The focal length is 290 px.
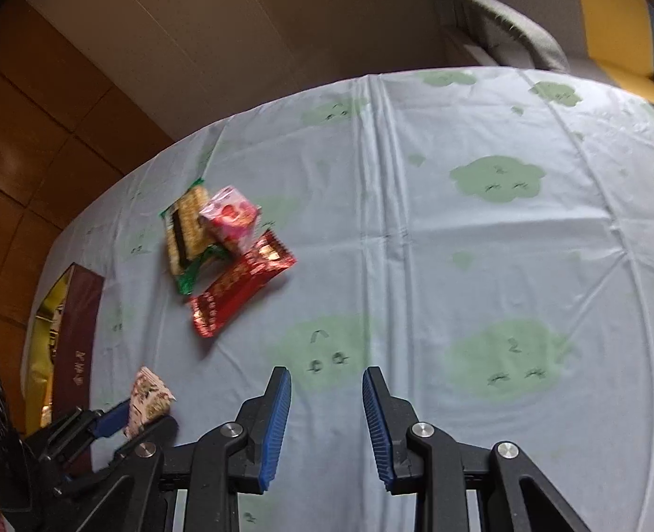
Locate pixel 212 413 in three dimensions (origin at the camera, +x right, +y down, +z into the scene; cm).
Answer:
(-7.6, 9.6, 16.3)

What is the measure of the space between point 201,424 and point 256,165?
224mm

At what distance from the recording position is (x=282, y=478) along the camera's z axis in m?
0.13

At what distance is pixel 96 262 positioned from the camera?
339 mm

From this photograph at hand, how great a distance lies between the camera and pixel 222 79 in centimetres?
104.2

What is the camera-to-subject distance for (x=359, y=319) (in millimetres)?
160

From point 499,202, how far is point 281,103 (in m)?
0.26

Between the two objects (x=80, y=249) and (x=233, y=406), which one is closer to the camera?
(x=233, y=406)

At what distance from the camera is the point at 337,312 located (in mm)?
166

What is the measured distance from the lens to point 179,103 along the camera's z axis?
112.7cm

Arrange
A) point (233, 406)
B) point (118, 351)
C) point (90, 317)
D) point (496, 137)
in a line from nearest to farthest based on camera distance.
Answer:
point (233, 406) < point (496, 137) < point (118, 351) < point (90, 317)

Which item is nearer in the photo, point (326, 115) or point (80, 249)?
point (326, 115)

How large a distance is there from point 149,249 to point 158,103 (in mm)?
1329

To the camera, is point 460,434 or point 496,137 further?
point 496,137

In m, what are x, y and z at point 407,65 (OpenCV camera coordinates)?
(0.325, -0.834, 0.946)

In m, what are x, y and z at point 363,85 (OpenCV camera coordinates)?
(0.038, -0.193, 0.263)

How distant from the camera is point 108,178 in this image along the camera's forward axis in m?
0.96

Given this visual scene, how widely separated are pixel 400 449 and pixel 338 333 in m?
0.10

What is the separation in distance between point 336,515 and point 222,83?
4.717ft

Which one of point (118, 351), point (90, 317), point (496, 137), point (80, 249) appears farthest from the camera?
point (80, 249)

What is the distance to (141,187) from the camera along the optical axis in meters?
0.36

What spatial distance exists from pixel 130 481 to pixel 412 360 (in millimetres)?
134

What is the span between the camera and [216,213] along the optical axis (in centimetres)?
19.6
